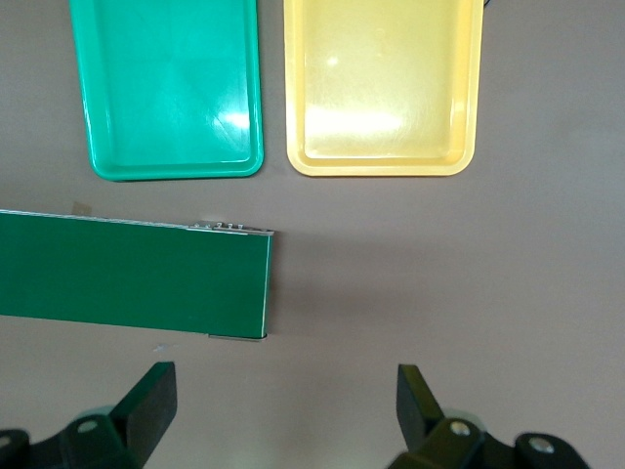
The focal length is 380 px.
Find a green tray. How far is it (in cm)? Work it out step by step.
Location: (168, 67)
Edge pixels: (82, 90), (259, 85)
Apparent size = √((259 − 82)² + (90 − 85)²) = 177 px
Real size ≈ 25.0 cm
Depth = focal length × real size ÷ apparent size = 380 × 25.0 ÷ 177 = 53.7 cm
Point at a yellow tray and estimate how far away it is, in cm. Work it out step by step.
Location: (383, 73)
Edge pixels: (286, 87), (477, 87)
Apparent size = 477 − 286 = 191 px
Real size ≈ 26.3 cm
Depth = focal length × real size ÷ apparent size = 380 × 26.3 ÷ 191 = 52.3 cm
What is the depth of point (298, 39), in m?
0.523
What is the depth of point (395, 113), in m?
0.547
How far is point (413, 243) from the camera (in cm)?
57.9
